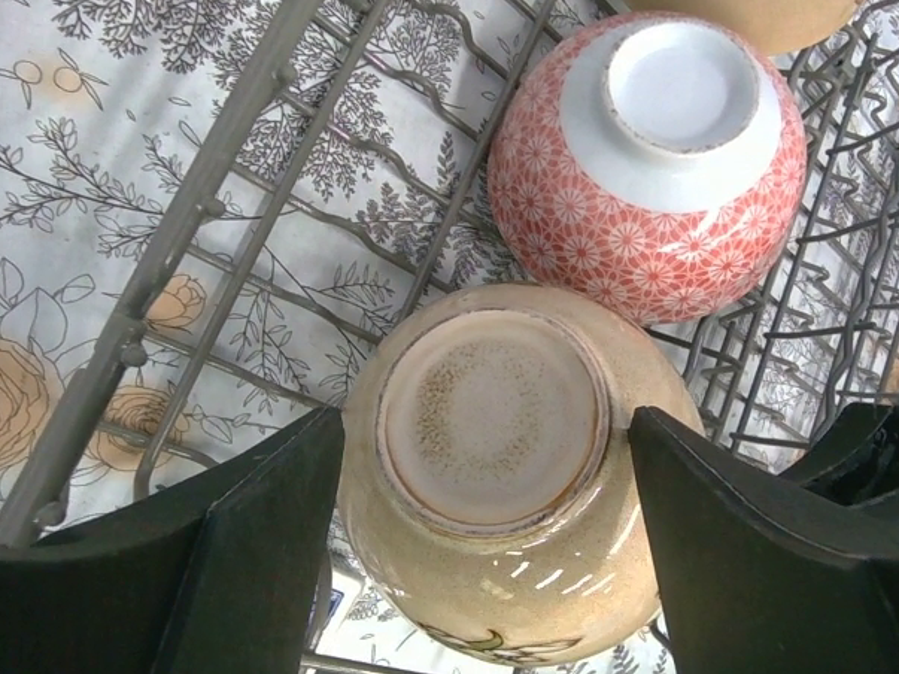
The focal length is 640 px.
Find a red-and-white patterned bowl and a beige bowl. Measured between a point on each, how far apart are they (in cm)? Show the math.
Red-and-white patterned bowl: at (646, 172), depth: about 18.9 cm
Beige bowl: at (781, 2), depth: about 22.8 cm
Offset in the image plane: about 9.2 cm
Depth offset = 22.8 - 18.9 = 3.9 cm
Total distance = sqrt(offset in the image plane^2 + depth offset^2) = sqrt(9.2^2 + 3.9^2) = 10.0 cm
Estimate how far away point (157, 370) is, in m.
0.20
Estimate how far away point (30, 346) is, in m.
0.18
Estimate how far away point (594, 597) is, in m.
0.14
